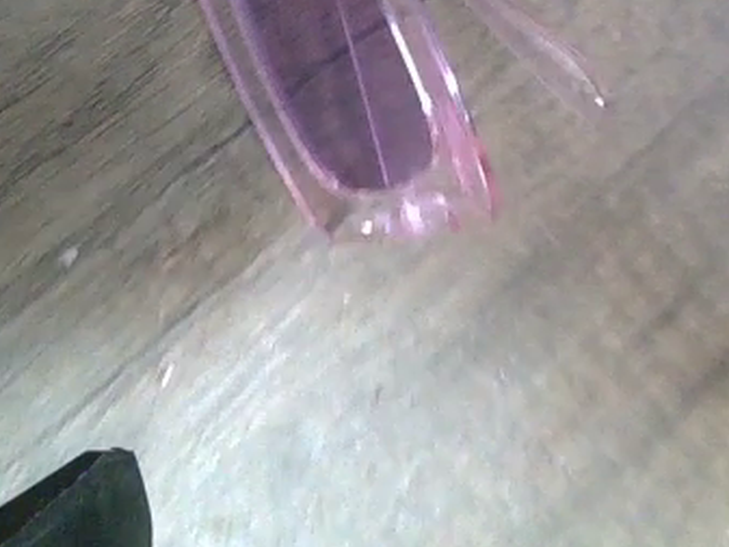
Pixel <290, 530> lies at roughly 17.4 centimetres from the camera.
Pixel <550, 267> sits 18.6 centimetres from the camera.
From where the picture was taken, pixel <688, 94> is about 19.2 centimetres away.
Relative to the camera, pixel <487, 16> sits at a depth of 17.2 centimetres.
